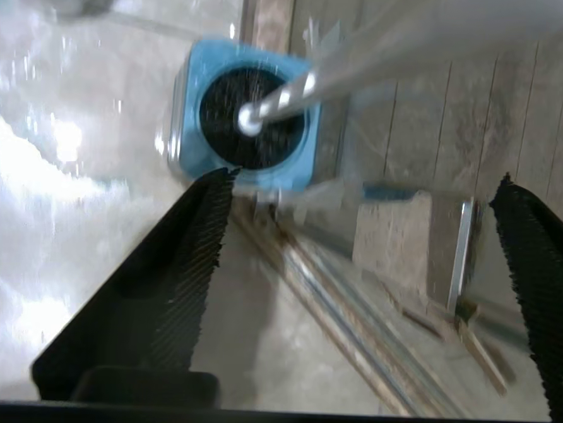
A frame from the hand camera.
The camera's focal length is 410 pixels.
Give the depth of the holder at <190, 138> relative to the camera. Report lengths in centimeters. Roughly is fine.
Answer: 28
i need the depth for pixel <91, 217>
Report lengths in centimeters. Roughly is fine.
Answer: 43
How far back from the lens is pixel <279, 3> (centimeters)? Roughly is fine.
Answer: 42
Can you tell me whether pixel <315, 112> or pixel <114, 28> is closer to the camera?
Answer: pixel <315, 112>
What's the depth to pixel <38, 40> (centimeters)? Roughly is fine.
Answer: 40
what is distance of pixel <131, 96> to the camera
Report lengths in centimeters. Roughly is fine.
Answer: 43
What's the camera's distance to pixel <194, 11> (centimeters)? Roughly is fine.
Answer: 44
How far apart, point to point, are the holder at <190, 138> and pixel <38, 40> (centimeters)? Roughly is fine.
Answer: 22
